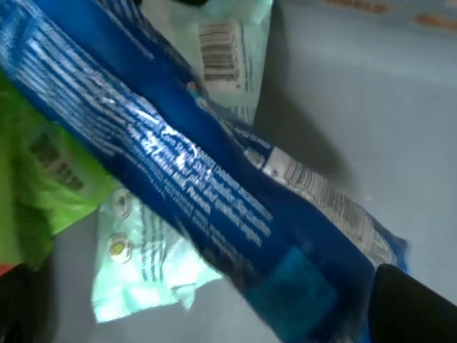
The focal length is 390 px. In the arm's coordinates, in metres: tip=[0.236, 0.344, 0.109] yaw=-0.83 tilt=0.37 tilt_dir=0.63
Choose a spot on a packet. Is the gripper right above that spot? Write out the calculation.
Packet: at (282, 233)
Going straight down, the gripper lands at: (189, 205)
Offset right in the picture: about 0.020 m
Offset up in the picture: about 0.014 m, after correcting for the viewing angle (in raw pixels, the point is below the landing spot)
Picture right, in the arm's axes = (cos(yaw), sin(yaw)) = (cos(-0.83), sin(-0.83)) = (0.675, -0.738)
Picture up, in the arm's axes = (-sin(yaw), cos(yaw)) = (0.738, 0.675)
Move = offset right * picture right + offset up * picture up = 0.020 * (0.675, -0.738) + 0.014 * (0.738, 0.675) = (0.024, -0.005) m
Goal = tip + move = (0.236, 0.344) + (0.024, -0.005) = (0.260, 0.339) m
Distance to move = sqrt(0.024^2 + (-0.005)^2) = 0.025 m
Lined up (within 0.02 m)? 0.025 >= 0.02, so no
